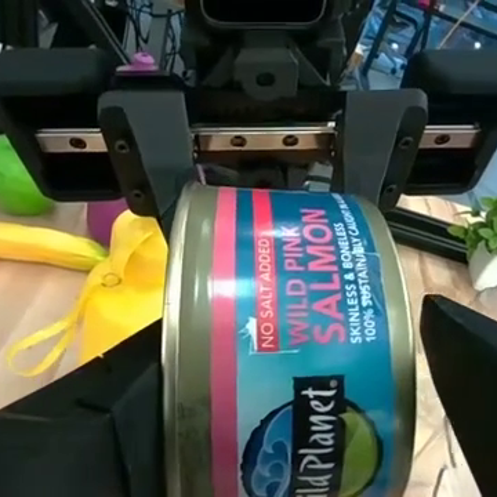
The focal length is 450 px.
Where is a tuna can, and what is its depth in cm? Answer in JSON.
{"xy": [290, 337], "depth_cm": 8.4}
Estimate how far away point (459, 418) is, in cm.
9.0
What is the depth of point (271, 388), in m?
0.079
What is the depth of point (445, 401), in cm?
9.5
